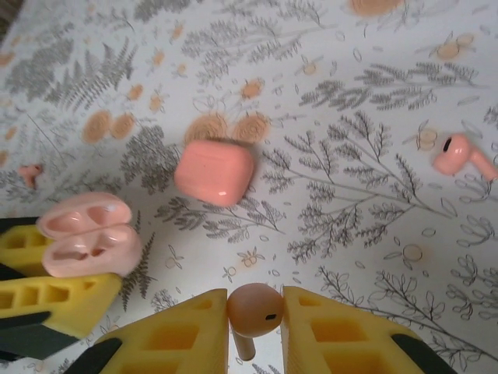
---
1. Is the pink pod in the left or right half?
Left
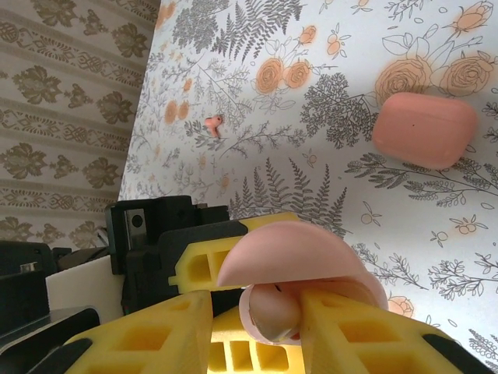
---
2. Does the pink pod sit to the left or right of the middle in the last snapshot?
Right
